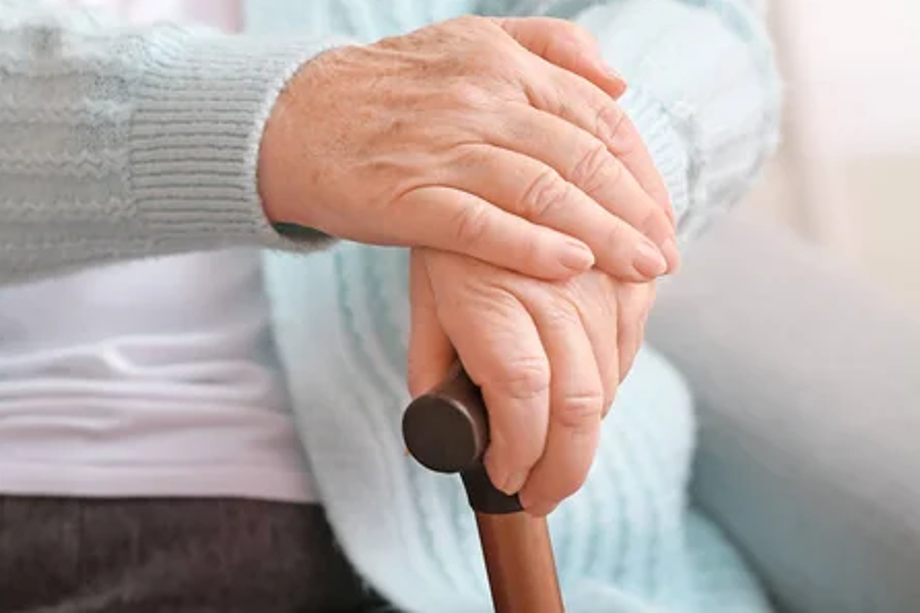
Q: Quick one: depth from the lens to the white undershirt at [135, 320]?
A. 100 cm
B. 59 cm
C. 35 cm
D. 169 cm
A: A. 100 cm
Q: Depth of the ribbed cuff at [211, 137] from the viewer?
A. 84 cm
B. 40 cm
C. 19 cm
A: A. 84 cm
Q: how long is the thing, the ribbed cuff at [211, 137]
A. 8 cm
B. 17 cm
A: A. 8 cm
